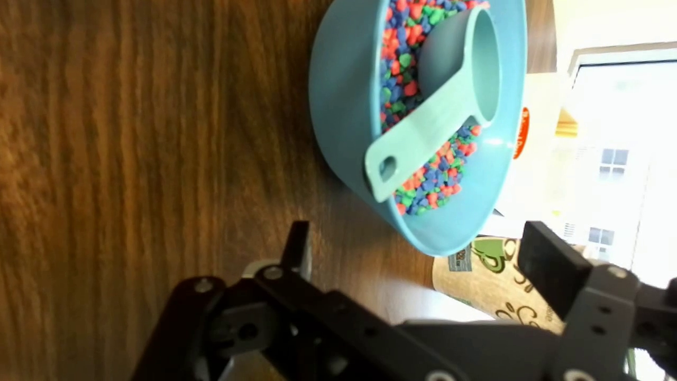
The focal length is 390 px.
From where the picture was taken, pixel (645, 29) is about 1.48 meters away.
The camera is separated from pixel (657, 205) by 1.91 meters.
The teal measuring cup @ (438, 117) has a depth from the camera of 0.16 meters.
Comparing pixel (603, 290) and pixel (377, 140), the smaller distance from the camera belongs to pixel (603, 290).
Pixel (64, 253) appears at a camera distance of 0.12 meters.
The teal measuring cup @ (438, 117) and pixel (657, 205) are 2.31 meters apart.
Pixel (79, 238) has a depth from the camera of 0.13 meters.
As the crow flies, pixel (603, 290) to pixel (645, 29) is 1.87 meters.
